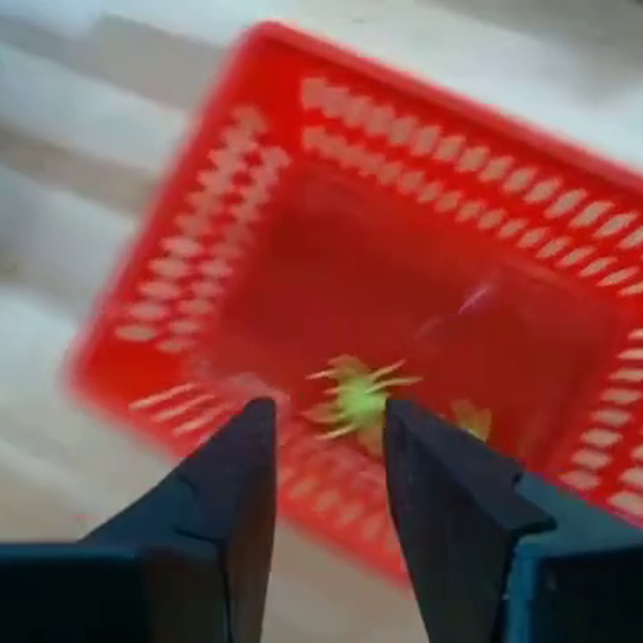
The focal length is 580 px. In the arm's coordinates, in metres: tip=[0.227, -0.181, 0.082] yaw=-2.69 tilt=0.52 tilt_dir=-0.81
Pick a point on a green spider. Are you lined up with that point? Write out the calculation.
Green spider: pixel (359, 397)
Where the gripper would land: (360, 414)
Error right in the picture ≈ 0.000 m
Error up in the picture ≈ 0.005 m
Picture right, in the arm's axes = (cos(yaw), sin(yaw)) = (cos(-2.69), sin(-2.69)) = (-0.900, -0.436)
Picture up, in the arm's axes = (-sin(yaw), cos(yaw)) = (0.436, -0.900)
Move = error right × picture right + error up × picture up = 0.000 × (-0.900, -0.436) + 0.005 × (0.436, -0.900) = (0.002, -0.005) m
Target = tip + move = (0.227, -0.181) + (0.002, -0.005) = (0.229, -0.186) m
Distance to move = √(0.002² + (-0.005)²) = 0.005 m
Lined up (within 0.02 m)? 0.005 < 0.02, so yes
